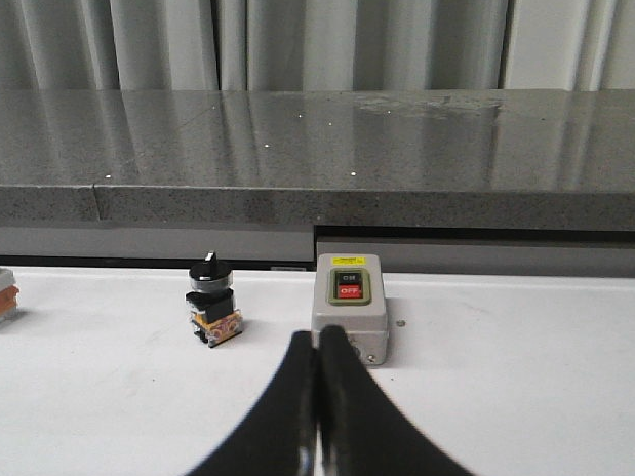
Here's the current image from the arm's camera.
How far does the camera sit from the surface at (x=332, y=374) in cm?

9.0 centimeters.

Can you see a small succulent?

No.

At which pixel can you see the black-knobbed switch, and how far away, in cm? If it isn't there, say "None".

(x=211, y=301), 41.1 centimeters

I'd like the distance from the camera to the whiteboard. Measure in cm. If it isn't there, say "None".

None

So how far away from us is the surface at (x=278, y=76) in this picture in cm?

109.1 centimeters.

